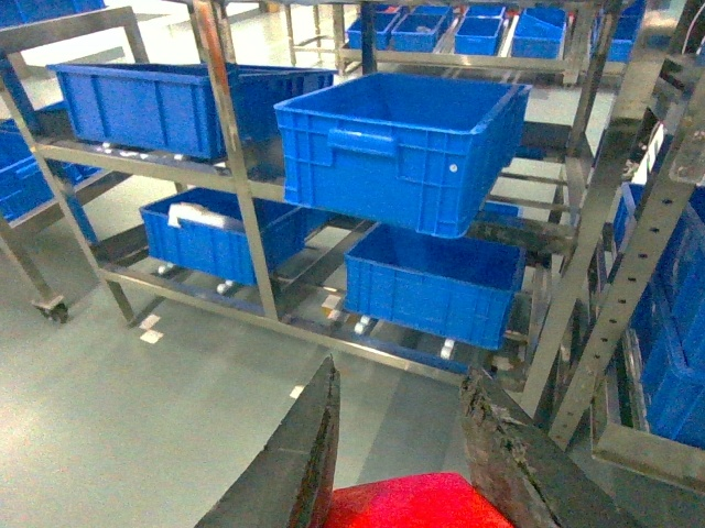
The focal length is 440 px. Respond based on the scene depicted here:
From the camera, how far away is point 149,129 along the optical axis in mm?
1008

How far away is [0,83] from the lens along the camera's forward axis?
3.345ft

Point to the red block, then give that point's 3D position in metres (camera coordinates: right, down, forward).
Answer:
(413, 501), at (0.009, 0.039, 0.075)

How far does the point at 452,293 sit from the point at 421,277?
0.08 meters

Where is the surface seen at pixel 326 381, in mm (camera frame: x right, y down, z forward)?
(-7, 21, 88)

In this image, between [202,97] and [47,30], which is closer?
[202,97]

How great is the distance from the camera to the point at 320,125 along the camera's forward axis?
658mm

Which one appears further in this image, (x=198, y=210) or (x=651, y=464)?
(x=198, y=210)

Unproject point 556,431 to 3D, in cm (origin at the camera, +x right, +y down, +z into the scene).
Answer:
(46.2, 37.1, 103.1)

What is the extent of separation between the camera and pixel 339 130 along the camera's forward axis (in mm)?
641

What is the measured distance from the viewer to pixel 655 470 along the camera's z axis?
86.9 cm

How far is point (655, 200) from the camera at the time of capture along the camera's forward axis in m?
0.67

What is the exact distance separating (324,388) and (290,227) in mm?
1319

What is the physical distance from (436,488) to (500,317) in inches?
38.78

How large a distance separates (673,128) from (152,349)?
147.7 centimetres

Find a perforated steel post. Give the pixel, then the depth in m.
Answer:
[632,253], 0.724 m

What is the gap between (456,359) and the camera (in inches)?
43.34

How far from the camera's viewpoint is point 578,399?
94.3 cm

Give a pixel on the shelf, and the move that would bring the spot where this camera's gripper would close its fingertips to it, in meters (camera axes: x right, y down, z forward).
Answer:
(237, 165), offset (-0.257, -0.243, 0.782)
